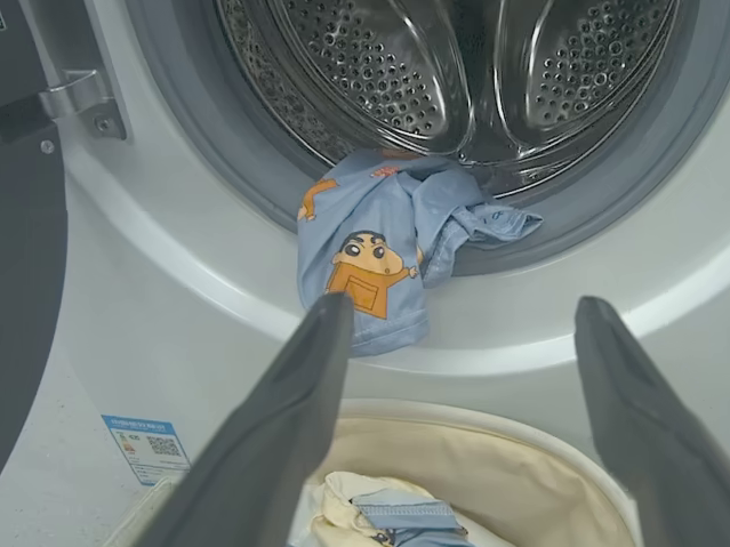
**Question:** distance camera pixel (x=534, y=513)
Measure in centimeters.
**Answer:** Depth: 43.8 cm.

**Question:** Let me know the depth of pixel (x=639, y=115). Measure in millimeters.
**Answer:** Close to 315 mm.

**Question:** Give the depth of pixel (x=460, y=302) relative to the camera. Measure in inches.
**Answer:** I'd say 16.3 in.

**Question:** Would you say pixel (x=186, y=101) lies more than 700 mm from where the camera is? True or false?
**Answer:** false

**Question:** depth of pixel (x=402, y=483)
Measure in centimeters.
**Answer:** I'd estimate 45.4 cm.

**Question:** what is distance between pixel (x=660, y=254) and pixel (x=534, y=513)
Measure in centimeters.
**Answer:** My estimate is 23.3 cm.

